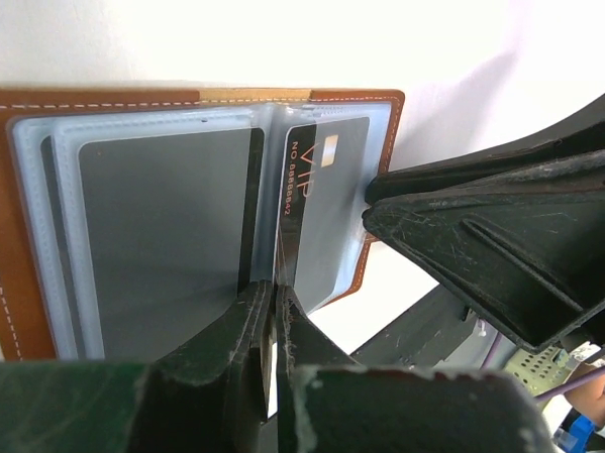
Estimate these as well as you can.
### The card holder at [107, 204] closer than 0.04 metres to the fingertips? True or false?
false

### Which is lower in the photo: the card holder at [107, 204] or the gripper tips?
the gripper tips

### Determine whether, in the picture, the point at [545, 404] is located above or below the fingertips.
below

